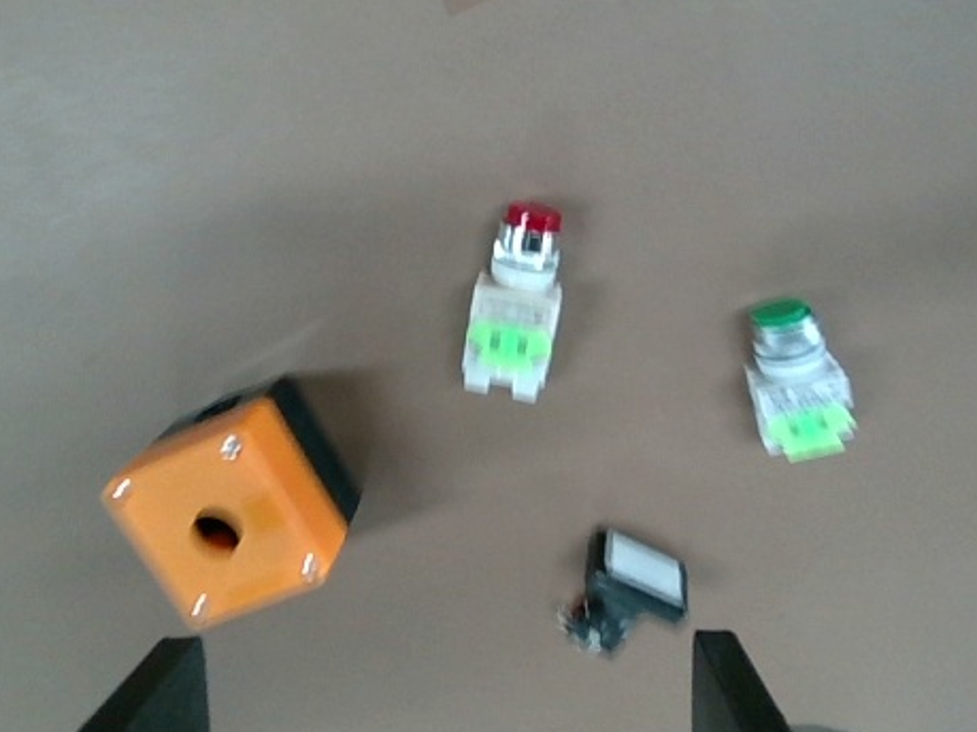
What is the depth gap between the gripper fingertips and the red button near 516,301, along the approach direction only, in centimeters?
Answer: The red button near 516,301: 18.8 centimeters.
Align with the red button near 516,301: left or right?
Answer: Confirmed: right.
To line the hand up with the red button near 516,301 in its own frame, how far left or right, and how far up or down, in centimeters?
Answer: Go 1.4 centimeters to the right and 6.3 centimeters up.
